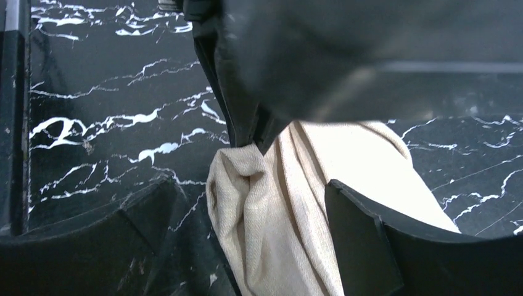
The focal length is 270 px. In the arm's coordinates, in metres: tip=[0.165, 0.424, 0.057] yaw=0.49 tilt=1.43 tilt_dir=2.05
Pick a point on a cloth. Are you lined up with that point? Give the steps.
Cloth: at (266, 189)
Where the gripper would land, going straight down: (247, 184)
Offset right in the picture ≈ 0.011 m
Offset up in the picture ≈ -0.003 m
Picture right, in the arm's axes = (cos(yaw), sin(yaw)) = (cos(0.49), sin(0.49)) = (0.882, 0.471)
Picture up, in the arm's axes = (-sin(yaw), cos(yaw)) = (-0.471, 0.882)
Move = offset right * picture right + offset up * picture up = 0.011 * (0.882, 0.471) + (-0.003) * (-0.471, 0.882) = (0.011, 0.003) m
New position = tip + move = (0.165, 0.424) + (0.011, 0.003) = (0.176, 0.427) m
Distance to move = sqrt(0.011^2 + 0.003^2) = 0.011 m
Lined up (within 0.02 m)? 0.011 < 0.02, so yes
